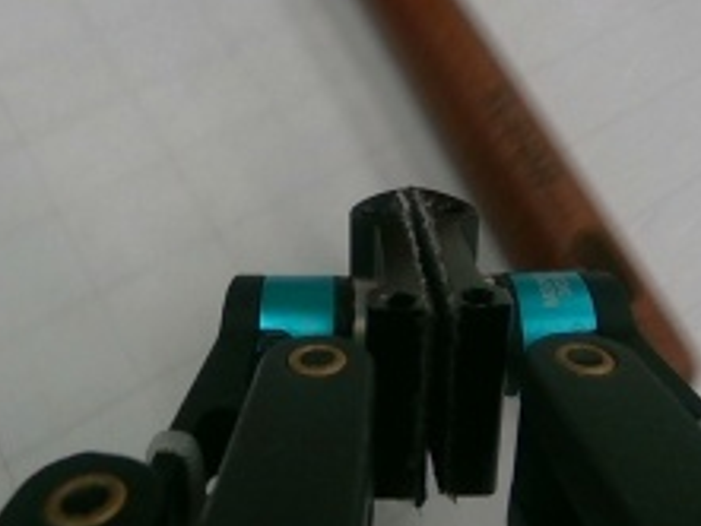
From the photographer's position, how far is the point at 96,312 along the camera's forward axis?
0.376ft

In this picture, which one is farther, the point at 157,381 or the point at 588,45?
the point at 588,45

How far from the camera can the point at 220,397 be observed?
0.250ft

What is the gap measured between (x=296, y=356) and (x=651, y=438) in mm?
35

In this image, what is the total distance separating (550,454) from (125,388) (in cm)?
6.9

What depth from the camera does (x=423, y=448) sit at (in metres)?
0.083

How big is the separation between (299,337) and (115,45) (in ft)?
0.306

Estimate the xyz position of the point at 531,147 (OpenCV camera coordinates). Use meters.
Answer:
(0.033, -0.021, 0.125)

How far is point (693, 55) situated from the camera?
145mm

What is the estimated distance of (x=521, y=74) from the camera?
0.461 ft

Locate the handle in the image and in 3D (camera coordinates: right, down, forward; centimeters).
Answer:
[490, 115], at (2.6, -2.7, 12.7)

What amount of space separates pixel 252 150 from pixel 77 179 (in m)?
0.033

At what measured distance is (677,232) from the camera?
12.6 centimetres

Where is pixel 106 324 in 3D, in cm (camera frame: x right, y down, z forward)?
(-4.1, 1.0, 11.4)

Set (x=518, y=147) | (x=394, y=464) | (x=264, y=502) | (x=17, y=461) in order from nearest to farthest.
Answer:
1. (x=264, y=502)
2. (x=394, y=464)
3. (x=17, y=461)
4. (x=518, y=147)

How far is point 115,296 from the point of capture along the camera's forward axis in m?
0.116

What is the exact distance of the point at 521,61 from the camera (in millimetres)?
142

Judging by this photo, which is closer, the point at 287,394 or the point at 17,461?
the point at 287,394
